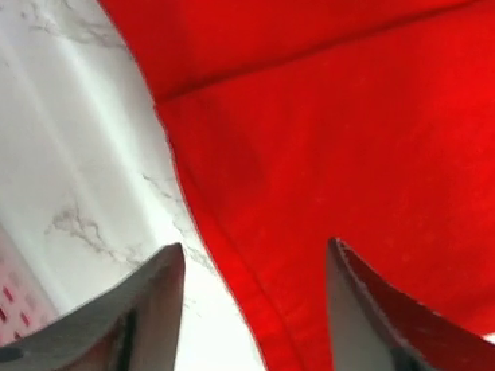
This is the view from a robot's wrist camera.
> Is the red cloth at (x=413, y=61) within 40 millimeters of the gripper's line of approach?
No.
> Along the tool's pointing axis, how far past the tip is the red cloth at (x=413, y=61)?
Around 68 millimeters forward.
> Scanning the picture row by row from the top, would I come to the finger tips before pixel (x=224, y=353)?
Yes.
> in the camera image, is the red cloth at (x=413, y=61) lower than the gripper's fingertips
No.
